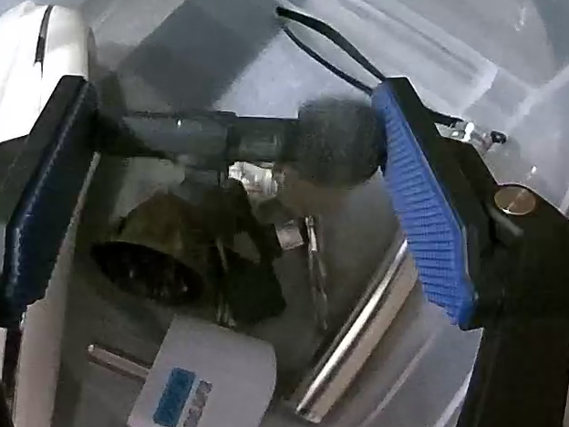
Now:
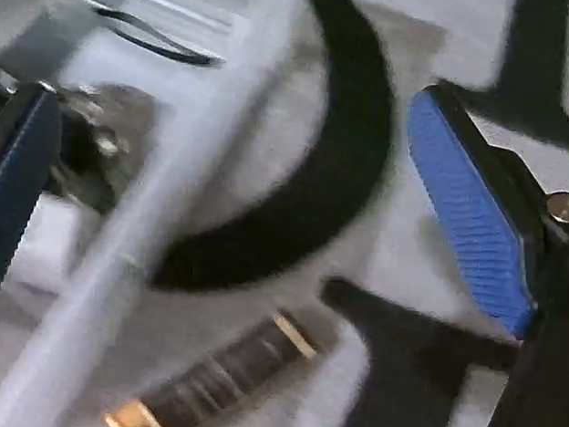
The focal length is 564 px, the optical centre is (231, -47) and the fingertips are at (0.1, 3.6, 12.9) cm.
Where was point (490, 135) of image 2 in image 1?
out of view
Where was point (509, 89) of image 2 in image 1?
out of view
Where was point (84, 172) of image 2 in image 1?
[245, 270]
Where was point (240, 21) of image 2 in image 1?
[483, 59]
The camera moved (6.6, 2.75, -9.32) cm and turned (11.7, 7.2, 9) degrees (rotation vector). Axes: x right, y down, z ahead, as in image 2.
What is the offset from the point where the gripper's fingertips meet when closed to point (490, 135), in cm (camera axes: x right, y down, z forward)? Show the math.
In image 1: out of view, so can't triangulate
Depth by eye ≈ 23.6 cm
Right of the camera ≈ 12.2 cm
Down from the camera ≈ 8.6 cm
From the fingertips = (right, down, depth) - fingertips = (12.2, 8.6, 23.6) - (0.1, 3.6, 12.9) = (12.1, 5.0, 10.7) cm
Between the fingers? no
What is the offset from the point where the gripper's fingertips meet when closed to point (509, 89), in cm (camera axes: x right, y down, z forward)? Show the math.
In image 1: out of view, so can't triangulate
Depth by eye ≈ 25.4 cm
Right of the camera ≈ 14.0 cm
Down from the camera ≈ 6.9 cm
From the fingertips = (right, down, depth) - fingertips = (14.0, 6.9, 25.4) - (0.1, 3.6, 12.9) = (13.9, 3.3, 12.5) cm
Between the fingers? no
